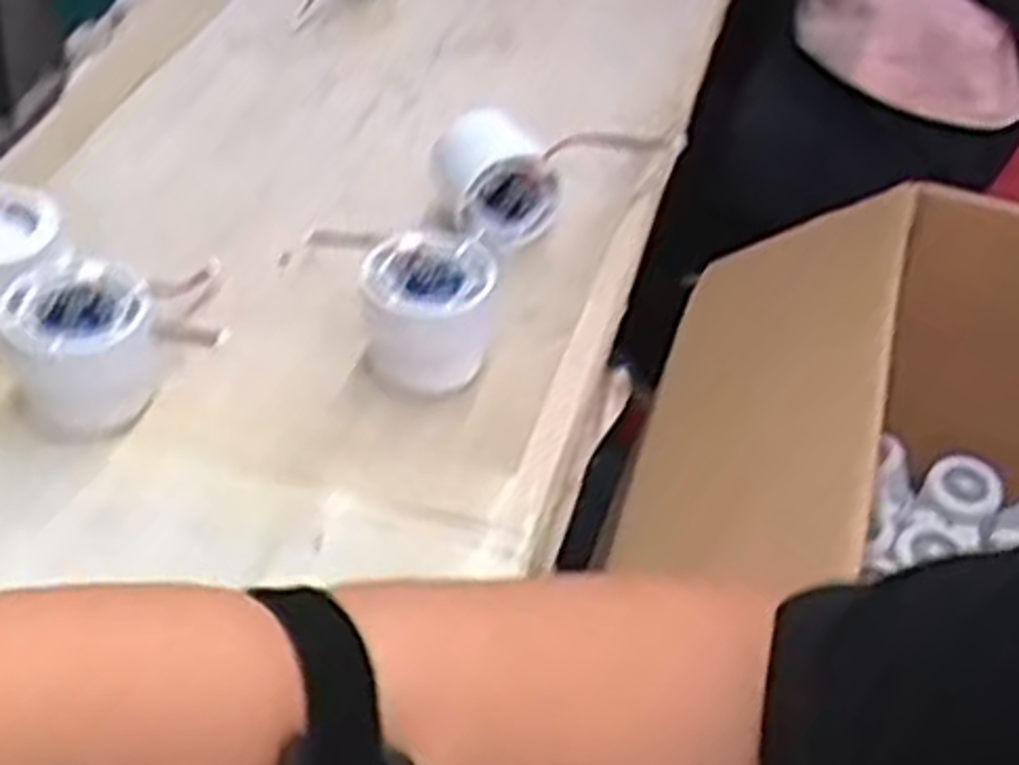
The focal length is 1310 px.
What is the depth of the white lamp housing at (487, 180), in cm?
64.4
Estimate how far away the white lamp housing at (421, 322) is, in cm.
56.0
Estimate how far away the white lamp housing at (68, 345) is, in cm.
52.1
